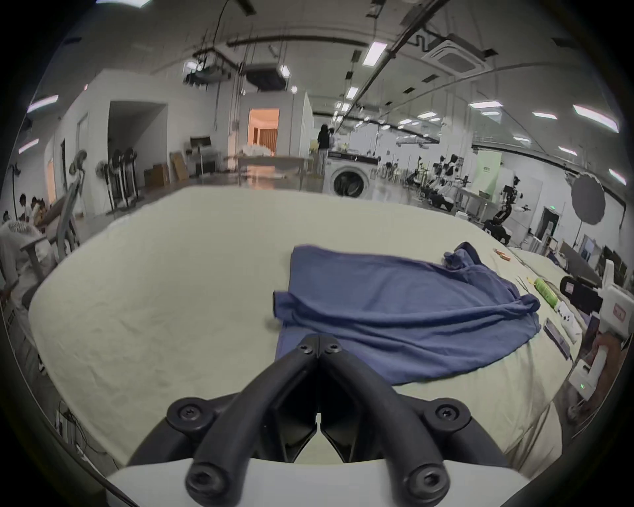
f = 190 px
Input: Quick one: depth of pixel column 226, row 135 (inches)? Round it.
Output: approximately 197 inches
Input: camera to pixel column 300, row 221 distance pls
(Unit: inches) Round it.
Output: approximately 24 inches
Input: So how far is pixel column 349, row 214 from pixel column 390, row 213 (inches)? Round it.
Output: approximately 10 inches
